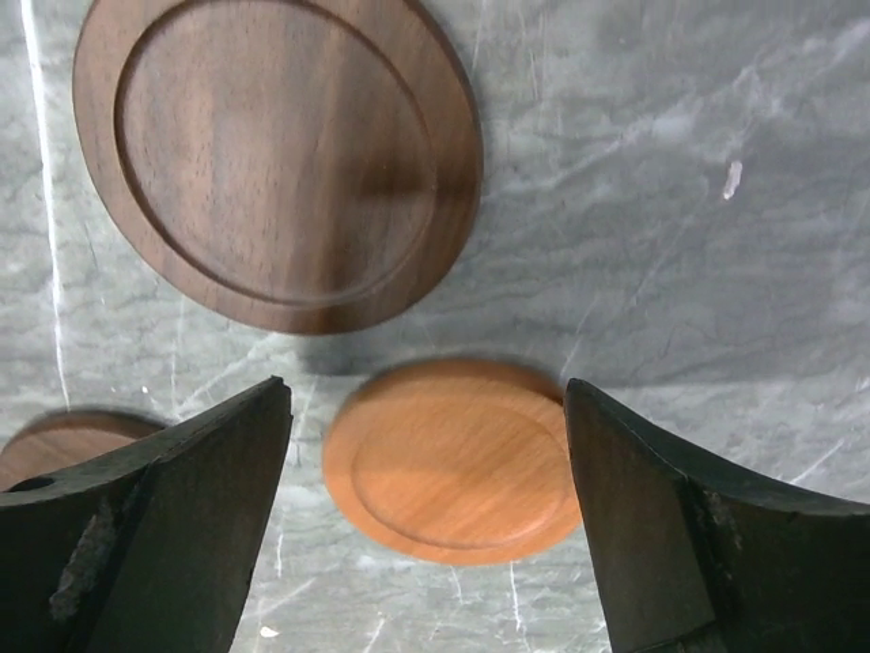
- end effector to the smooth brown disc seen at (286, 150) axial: 23 millimetres
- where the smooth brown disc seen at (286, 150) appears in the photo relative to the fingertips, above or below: Above
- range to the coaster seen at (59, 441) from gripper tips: 124 millimetres
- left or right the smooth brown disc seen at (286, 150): Left
